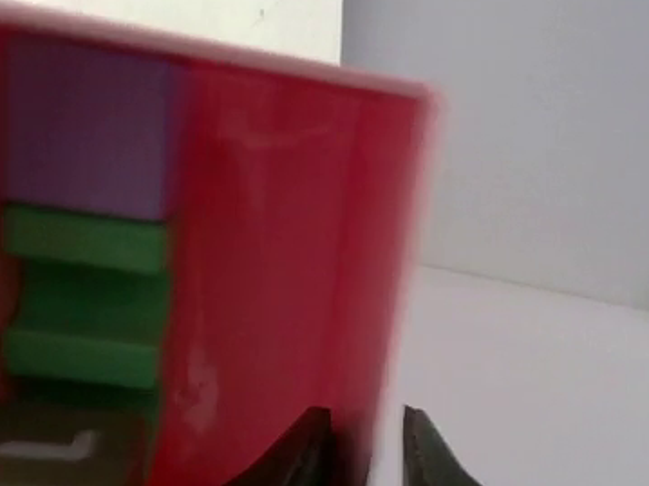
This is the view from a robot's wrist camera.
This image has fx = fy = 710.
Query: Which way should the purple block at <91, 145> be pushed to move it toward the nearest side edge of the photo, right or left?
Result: left
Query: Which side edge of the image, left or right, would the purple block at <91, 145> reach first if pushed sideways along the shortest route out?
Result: left
